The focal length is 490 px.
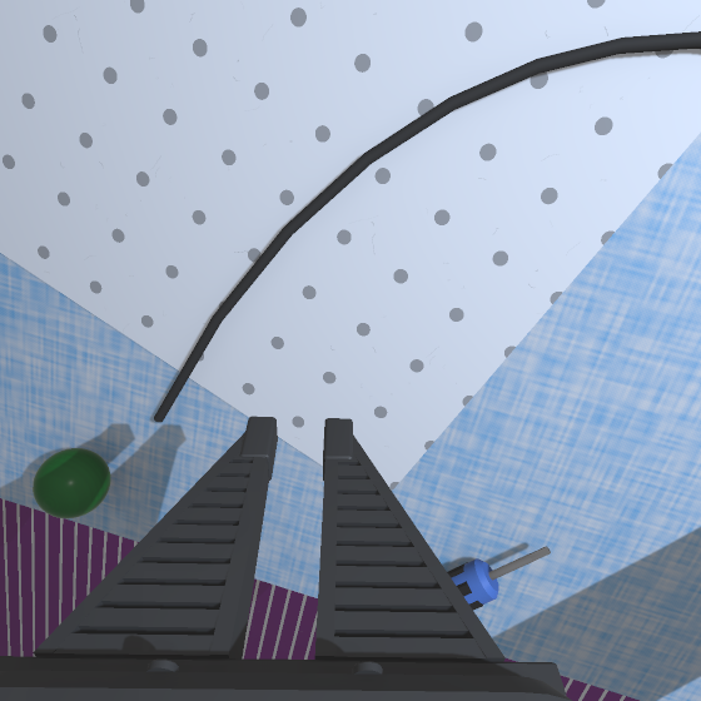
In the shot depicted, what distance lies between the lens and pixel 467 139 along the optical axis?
214 mm

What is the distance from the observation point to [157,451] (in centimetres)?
29.7

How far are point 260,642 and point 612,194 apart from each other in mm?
1667

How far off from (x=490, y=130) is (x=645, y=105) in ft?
0.198

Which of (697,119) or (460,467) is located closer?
(697,119)

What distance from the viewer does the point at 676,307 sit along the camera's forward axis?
0.222m

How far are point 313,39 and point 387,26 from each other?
0.104 feet

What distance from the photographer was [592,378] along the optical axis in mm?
239

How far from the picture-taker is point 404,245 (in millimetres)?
233

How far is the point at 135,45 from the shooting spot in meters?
0.224

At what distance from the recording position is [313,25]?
209 millimetres

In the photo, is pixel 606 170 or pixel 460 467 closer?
pixel 606 170

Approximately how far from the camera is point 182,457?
295 millimetres

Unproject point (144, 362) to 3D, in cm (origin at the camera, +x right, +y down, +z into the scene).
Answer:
(-11.6, 0.7, 27.8)

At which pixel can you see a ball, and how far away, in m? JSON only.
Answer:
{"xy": [71, 483], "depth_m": 0.272}

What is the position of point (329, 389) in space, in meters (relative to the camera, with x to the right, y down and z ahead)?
(-0.011, 0.021, 0.264)

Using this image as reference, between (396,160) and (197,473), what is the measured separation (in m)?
0.209

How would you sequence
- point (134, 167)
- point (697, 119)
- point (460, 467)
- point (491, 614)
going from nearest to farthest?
1. point (697, 119)
2. point (134, 167)
3. point (460, 467)
4. point (491, 614)
